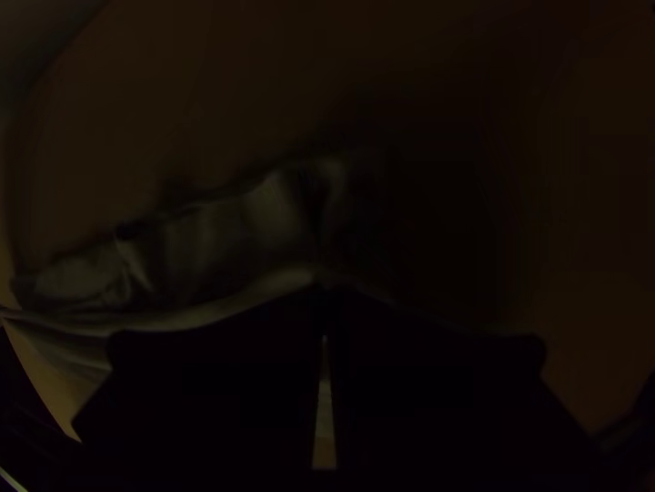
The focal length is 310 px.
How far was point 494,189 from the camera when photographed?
0.162 metres

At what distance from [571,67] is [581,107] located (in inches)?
1.03

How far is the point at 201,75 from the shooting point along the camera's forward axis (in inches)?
6.92

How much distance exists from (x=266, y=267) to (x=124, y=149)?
0.162m

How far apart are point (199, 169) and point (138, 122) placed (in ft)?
0.238

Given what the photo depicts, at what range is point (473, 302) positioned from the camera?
0.601 ft

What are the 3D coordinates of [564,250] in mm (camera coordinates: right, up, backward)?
(154, -8, -161)

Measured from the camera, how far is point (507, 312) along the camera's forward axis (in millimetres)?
180

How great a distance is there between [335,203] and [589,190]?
0.545ft

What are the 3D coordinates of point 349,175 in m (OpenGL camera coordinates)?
(0.011, 0.035, -0.152)

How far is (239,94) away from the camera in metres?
0.175

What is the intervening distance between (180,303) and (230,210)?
0.235 ft

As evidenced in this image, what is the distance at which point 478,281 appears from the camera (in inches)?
7.04

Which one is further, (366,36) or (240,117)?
(240,117)

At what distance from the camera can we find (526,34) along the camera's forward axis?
0.128m

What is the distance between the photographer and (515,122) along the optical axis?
0.148 meters

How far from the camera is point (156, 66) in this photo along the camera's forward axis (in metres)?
0.180

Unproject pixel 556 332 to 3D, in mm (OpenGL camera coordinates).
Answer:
(165, -68, -177)

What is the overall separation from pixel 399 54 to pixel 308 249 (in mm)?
121

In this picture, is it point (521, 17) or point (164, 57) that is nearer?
point (521, 17)

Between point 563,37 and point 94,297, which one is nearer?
point 563,37
